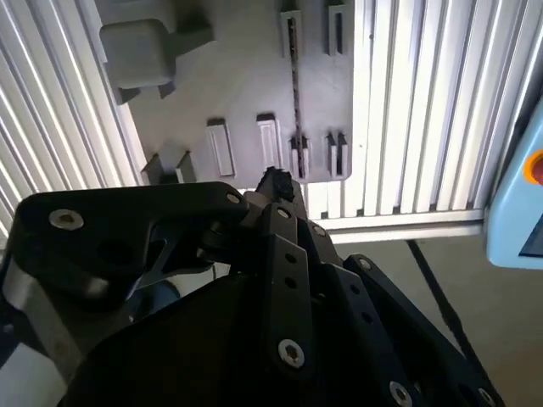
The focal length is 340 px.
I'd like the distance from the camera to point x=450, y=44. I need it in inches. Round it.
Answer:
Around 11 in
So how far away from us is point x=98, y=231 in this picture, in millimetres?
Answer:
Around 72 mm
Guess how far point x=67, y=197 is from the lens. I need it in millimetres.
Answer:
Around 76 mm
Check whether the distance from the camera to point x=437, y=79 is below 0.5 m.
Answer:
Yes
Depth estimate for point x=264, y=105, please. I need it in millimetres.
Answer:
Around 307 mm
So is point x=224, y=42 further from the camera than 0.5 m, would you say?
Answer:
No
